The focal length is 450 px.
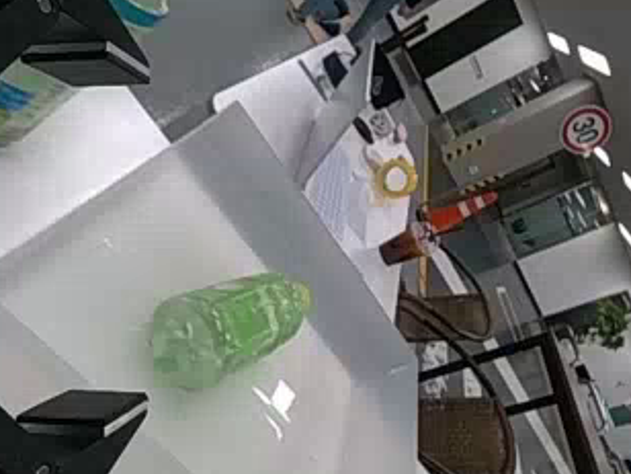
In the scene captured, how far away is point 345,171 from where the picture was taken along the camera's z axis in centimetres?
115.6

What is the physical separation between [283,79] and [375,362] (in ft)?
2.564

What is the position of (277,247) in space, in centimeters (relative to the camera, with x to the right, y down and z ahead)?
(-3.7, 1.0, 45.2)

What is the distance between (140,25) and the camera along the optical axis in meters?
0.224

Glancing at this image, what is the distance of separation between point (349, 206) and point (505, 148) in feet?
24.322

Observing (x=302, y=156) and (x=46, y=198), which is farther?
(x=302, y=156)

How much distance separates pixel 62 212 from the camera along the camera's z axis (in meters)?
0.308

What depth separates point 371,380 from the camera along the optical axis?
1.648 ft

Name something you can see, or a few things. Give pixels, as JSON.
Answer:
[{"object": "green bottle", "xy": [228, 331]}]

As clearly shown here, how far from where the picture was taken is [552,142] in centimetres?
733.2

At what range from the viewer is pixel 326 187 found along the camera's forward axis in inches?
39.69

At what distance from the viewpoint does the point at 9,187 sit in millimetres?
286

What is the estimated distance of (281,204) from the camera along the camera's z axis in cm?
42.6

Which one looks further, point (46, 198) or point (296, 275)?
point (296, 275)

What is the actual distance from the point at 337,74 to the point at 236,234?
3.439ft

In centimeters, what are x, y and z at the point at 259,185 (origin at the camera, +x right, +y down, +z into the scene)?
(-5.1, -4.8, 41.9)

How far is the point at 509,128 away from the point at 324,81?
7.067 metres

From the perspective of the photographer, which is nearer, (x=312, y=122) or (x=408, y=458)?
(x=408, y=458)
